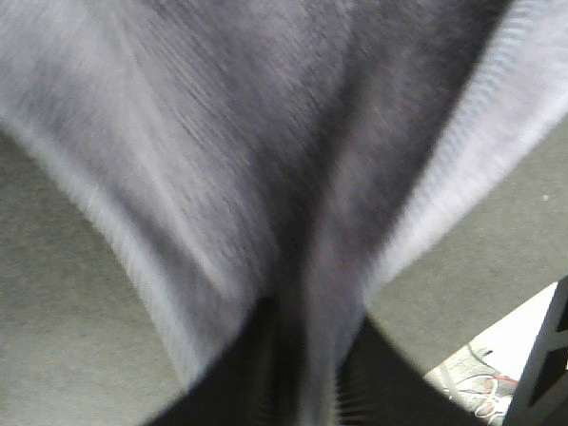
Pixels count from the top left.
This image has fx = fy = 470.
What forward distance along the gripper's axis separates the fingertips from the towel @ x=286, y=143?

Something like 2.3 centimetres.

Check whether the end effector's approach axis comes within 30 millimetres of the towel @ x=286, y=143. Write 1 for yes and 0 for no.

0

